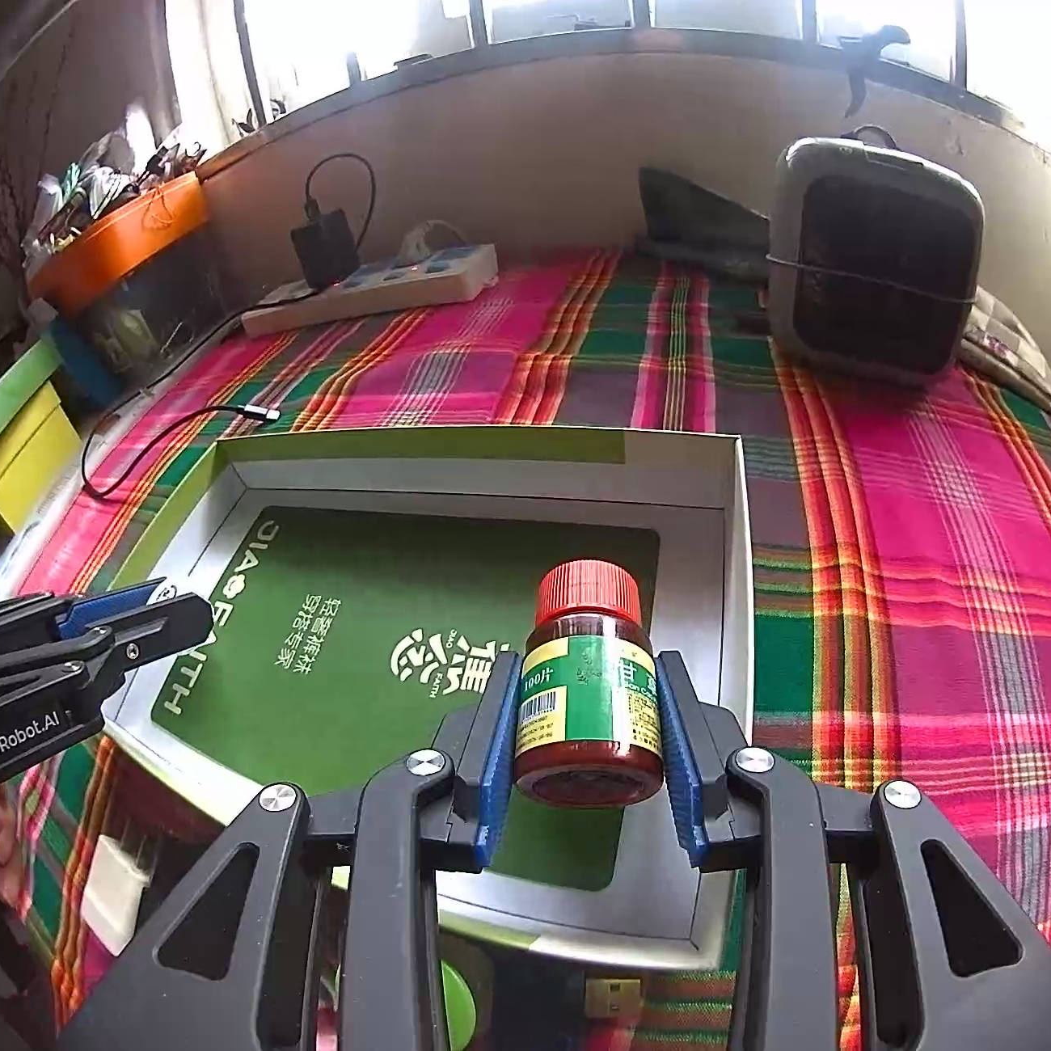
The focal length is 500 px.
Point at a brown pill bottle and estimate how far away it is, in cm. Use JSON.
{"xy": [588, 746], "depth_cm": 8.7}
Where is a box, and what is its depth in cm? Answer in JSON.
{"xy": [440, 530], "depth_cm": 18.4}
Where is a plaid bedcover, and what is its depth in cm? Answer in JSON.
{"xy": [960, 629], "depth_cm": 14.0}
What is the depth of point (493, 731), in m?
0.09
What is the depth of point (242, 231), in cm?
40.0
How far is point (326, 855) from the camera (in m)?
0.06
